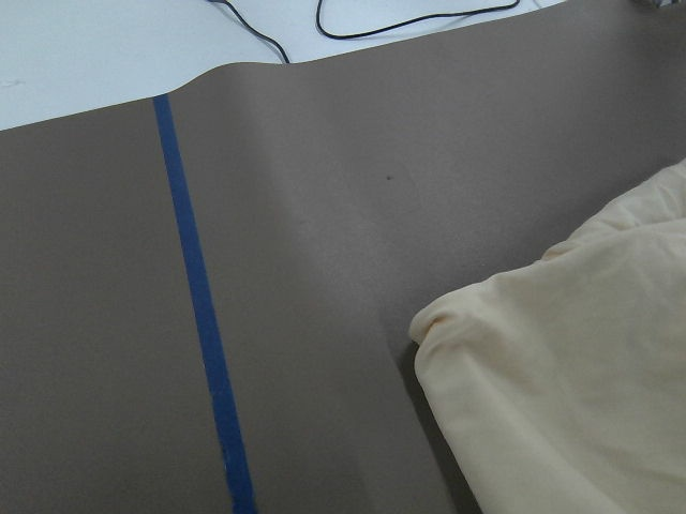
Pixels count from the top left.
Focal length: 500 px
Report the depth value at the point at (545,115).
32.1 cm.
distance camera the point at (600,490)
20.8 cm.
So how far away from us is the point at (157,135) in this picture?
31.5 cm.
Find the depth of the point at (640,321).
21.7 cm.
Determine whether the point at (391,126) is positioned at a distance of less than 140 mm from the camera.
No.
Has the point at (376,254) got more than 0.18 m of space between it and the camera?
Yes.
